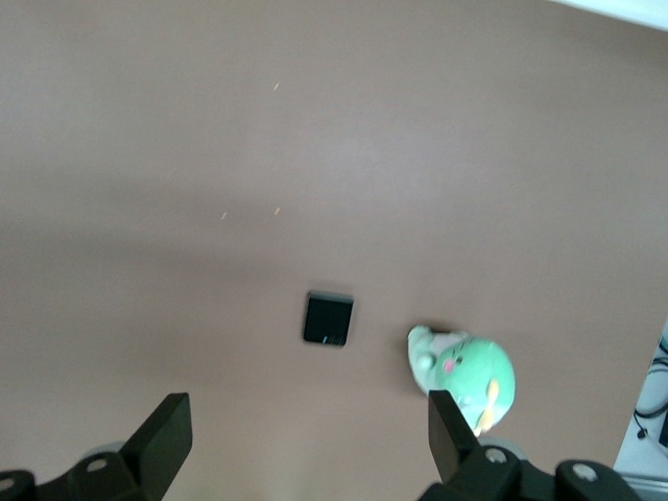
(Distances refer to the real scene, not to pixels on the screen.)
> Please give distance of the spot at pixel 28,117 from the spot at pixel 425,154. Write numbers in words.
Fifty-seven centimetres.
> Estimate the camera's range to the spot at pixel 28,117. Write numbers in words.
Fifty-six centimetres.
> What distance separates the spot at pixel 154,279 from the camera? Write numbers in words.
Sixty-two centimetres.
> depth from camera for the spot at pixel 425,154
Write numbers in words.
Sixty-one centimetres.
> Estimate the distance that separates the spot at pixel 509,307 and the spot at pixel 154,279. Write numbers in words.
Fifty-seven centimetres.
> Based on this photo, what's the distance between the spot at pixel 138,229 and the spot at pixel 427,186? Write numbers in words.
Forty-four centimetres.
> What's the z-distance of the spot at pixel 509,307 from the camera? Write numbers in words.
Sixty-seven centimetres.
> what depth is the spot at pixel 427,186 at
Write numbers in words.
Sixty-two centimetres.
